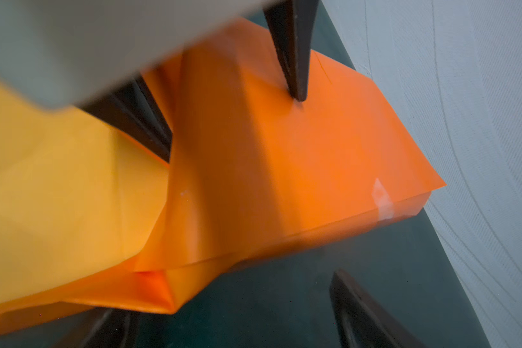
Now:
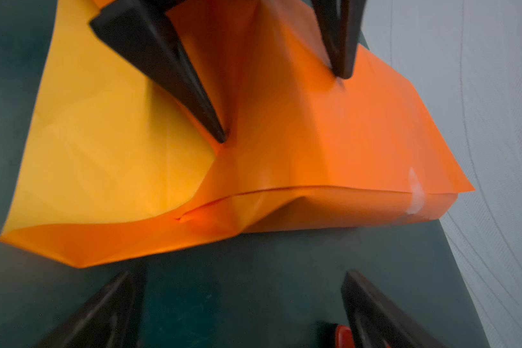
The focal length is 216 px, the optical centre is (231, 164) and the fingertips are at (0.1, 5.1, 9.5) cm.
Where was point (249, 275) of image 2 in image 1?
[220, 313]
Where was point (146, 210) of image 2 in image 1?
[94, 266]
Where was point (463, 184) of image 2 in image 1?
[435, 181]
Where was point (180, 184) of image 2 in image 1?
[138, 235]
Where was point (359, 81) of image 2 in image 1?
[317, 97]
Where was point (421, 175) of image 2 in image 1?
[388, 184]
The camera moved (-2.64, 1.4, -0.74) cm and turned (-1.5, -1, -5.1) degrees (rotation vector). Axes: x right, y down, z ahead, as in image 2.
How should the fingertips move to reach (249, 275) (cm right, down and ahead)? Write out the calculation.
Match in image 1: (220, 313)
Lens distortion: small
Without the rotation = (220, 313) rotated by (1.5, 1, 5.1) degrees = (211, 303)
Disparity in x = 211 - 249 = -38 px
Pixels from centre = 211 - 231 = -20 px
Depth = (focal length · move right - pixels from centre · move ahead) / disparity = (216 · (-2.64) - (-20) · (-0.74)) / (-38) = (-570.24 - 14.8) / (-38) = -585.04 / (-38) = 15.4 cm
Right of the camera ≈ 1.3 cm
Down from the camera ≈ 7.4 cm
Offset = (right, down, depth) - fingertips = (1.3, 7.4, 15.4) - (0.1, 5.1, 9.5) = (1.2, 2.3, 5.9) cm
If I closed now, would that point be between the fingertips? no
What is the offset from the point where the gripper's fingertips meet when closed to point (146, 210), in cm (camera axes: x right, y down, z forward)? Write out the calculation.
Match in image 1: (94, 266)
Lens distortion: small
Without the rotation = (94, 266) rotated by (1.5, 1, 5.1) degrees = (93, 246)
Disparity in x = 93 - 146 = -53 px
Pixels from centre = 93 - 231 = -138 px
Depth = (focal length · move right - pixels from centre · move ahead) / disparity = (216 · (-2.64) - (-138) · (-0.74)) / (-53) = (-570.24 - 102.12) / (-53) = -672.36 / (-53) = 12.7 cm
Right of the camera ≈ -5.0 cm
Down from the camera ≈ 2.5 cm
Offset = (right, down, depth) - fingertips = (-5.0, 2.5, 12.7) - (0.1, 5.1, 9.5) = (-5.1, -2.6, 3.2) cm
If I closed now, would that point be between the fingertips? no
